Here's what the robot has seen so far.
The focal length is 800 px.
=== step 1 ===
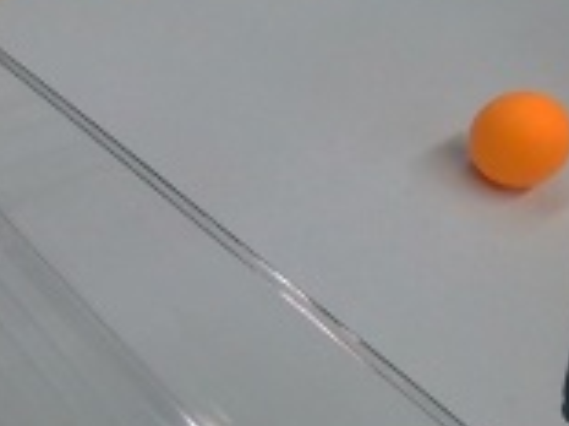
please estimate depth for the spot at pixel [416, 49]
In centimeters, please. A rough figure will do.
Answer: 45 centimeters
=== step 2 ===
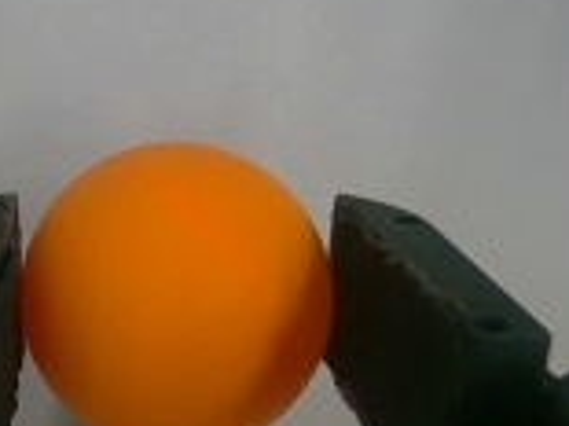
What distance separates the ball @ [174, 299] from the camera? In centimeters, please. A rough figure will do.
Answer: 7 centimeters
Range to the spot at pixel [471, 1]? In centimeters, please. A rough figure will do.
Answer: 17 centimeters
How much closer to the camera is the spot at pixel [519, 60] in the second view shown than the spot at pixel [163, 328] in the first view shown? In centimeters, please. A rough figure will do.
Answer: 11 centimeters
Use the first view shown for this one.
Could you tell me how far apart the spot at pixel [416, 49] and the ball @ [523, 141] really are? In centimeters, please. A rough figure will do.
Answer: 12 centimeters
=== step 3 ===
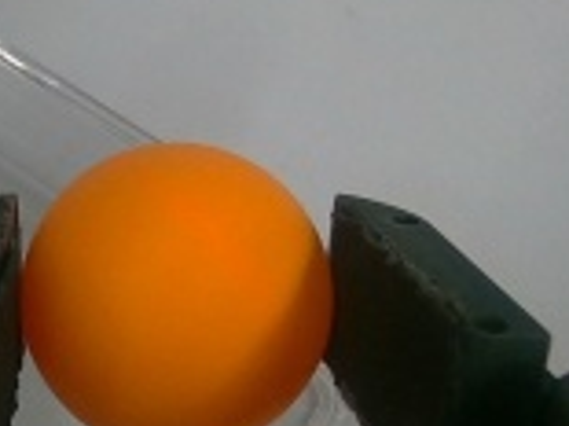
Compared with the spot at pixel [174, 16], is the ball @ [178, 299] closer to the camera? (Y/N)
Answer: Y
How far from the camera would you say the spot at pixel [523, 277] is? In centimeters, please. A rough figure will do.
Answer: 23 centimeters
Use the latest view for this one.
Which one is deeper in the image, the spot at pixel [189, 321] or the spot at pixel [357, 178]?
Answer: the spot at pixel [357, 178]
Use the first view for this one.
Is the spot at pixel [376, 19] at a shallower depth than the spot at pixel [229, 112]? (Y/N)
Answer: N
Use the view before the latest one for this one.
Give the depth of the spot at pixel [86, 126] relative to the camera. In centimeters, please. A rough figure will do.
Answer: 14 centimeters
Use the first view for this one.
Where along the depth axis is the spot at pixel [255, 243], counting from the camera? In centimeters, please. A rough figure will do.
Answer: 31 centimeters
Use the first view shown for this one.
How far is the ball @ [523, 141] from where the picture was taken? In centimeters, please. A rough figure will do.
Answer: 35 centimeters
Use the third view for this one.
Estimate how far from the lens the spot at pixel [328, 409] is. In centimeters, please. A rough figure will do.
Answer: 21 centimeters
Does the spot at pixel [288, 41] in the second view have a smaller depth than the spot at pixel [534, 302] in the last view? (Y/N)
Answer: Y
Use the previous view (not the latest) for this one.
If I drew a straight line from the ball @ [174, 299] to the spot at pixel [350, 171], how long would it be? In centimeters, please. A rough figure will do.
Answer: 9 centimeters
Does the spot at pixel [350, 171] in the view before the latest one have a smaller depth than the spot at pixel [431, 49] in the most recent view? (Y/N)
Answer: Y
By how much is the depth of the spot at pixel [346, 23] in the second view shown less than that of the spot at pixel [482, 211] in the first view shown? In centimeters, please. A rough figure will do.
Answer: 20 centimeters
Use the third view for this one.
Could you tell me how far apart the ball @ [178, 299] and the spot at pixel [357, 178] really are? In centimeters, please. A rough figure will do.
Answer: 16 centimeters
